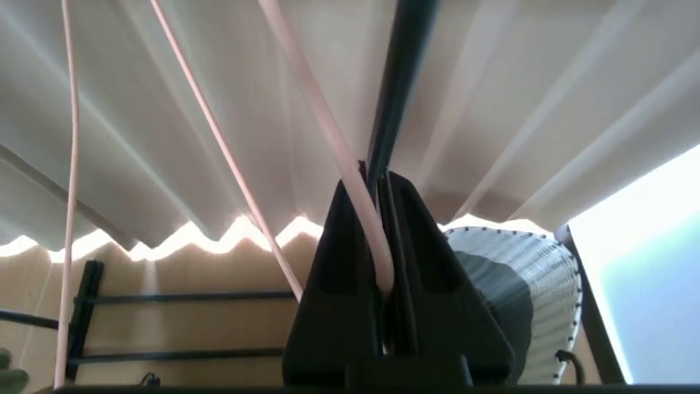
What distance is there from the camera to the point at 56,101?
49.1 cm

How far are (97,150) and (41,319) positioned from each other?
0.61m

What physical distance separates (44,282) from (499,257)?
122.9cm

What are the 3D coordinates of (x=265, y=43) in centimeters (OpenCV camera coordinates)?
(-11.1, -20.8, 47.2)

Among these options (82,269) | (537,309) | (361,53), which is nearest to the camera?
(361,53)

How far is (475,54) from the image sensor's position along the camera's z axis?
56.4 cm

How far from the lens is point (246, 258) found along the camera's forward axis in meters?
1.08

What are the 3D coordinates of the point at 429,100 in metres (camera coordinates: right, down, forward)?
(0.145, -0.179, 0.640)

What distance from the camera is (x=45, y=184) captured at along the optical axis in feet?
2.17

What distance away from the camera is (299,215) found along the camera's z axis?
1029 millimetres

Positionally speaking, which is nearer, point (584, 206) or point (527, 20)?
point (527, 20)

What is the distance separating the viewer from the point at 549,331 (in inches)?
27.89

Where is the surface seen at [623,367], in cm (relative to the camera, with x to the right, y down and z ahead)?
(75.3, 45.7, 96.8)

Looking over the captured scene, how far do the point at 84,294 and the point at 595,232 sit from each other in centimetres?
145.9

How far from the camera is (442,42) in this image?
52.4cm

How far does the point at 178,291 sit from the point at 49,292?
348mm

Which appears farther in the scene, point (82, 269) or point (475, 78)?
point (82, 269)

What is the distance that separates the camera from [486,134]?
791 mm

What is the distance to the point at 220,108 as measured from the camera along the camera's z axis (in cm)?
57.0

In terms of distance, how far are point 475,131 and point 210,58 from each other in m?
0.55

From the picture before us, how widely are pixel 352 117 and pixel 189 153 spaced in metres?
0.31

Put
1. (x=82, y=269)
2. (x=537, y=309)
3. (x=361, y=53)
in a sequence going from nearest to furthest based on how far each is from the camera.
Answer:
(x=361, y=53) < (x=537, y=309) < (x=82, y=269)
